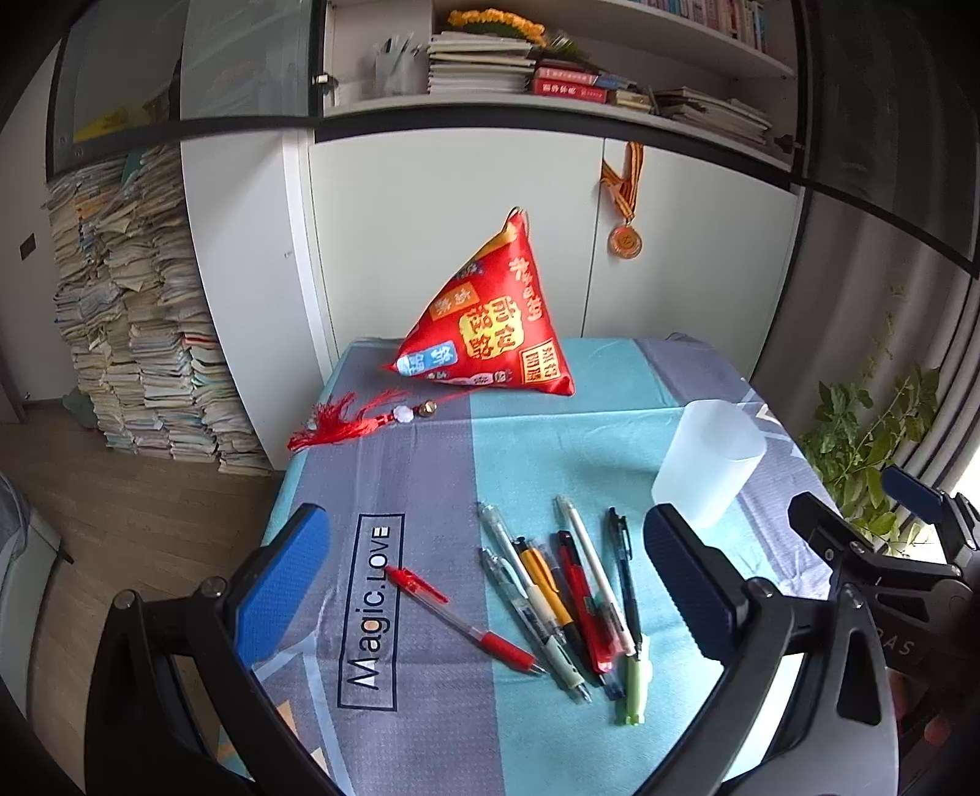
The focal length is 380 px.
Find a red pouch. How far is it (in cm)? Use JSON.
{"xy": [484, 332], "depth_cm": 35.9}
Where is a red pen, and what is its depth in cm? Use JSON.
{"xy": [403, 578], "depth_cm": 24.1}
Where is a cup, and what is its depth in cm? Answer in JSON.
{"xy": [709, 476], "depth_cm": 23.8}
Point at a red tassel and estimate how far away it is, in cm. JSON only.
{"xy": [328, 429], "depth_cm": 36.3}
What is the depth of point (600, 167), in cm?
54.9
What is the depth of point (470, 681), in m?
0.187
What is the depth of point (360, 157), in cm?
51.1
